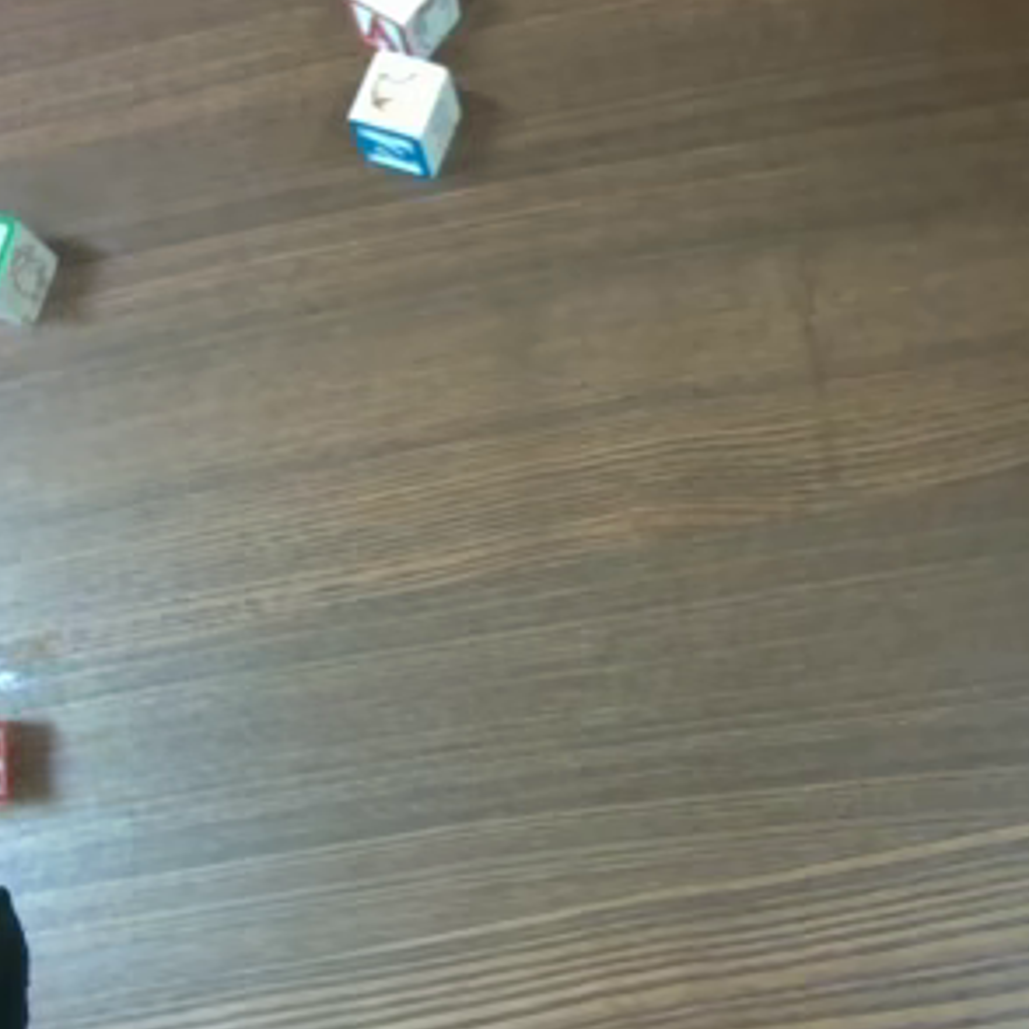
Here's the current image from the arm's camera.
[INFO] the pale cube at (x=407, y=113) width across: 3.7 cm
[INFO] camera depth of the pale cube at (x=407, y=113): 41.5 cm
